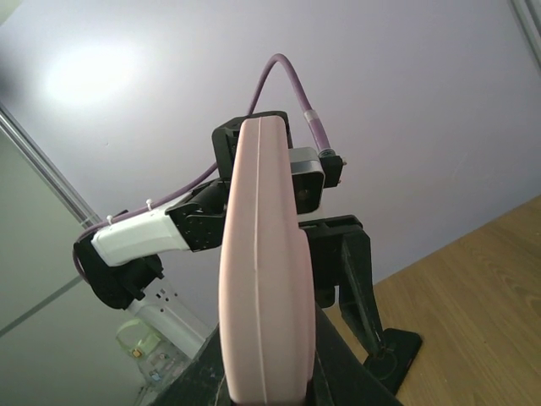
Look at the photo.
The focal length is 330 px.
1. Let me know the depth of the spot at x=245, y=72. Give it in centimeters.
69.1 cm
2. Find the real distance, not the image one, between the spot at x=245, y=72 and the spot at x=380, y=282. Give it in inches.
21.6 in
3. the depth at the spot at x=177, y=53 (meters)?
0.687 m
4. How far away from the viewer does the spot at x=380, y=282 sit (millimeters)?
752 mm
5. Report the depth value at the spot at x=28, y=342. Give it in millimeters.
984 mm
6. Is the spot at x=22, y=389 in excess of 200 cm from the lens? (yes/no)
no
